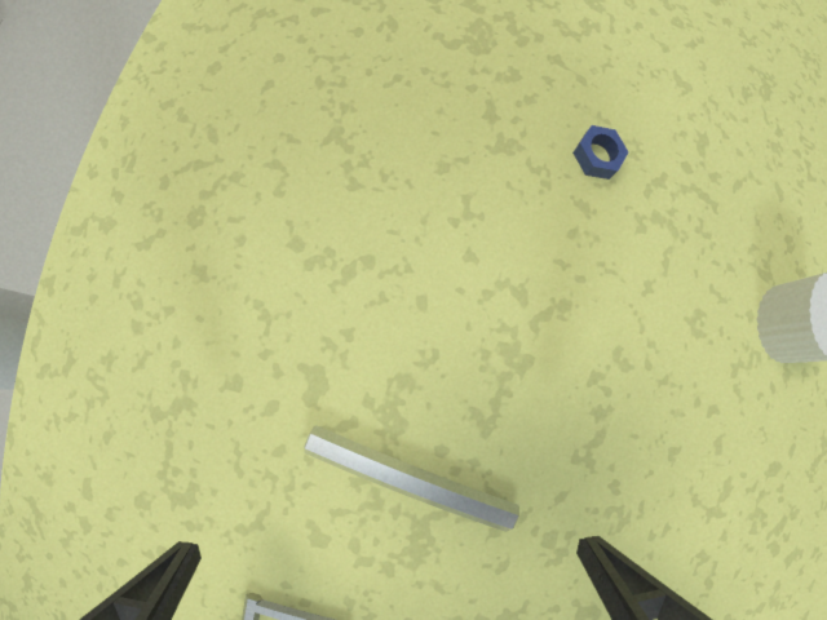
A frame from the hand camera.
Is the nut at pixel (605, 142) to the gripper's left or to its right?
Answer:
Right
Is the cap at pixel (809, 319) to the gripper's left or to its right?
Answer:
Right
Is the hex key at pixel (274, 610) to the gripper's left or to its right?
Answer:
Left
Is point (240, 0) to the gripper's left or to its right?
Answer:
Left
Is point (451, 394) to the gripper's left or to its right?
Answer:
Right
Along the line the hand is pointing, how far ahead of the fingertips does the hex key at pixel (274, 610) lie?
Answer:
0.025 m
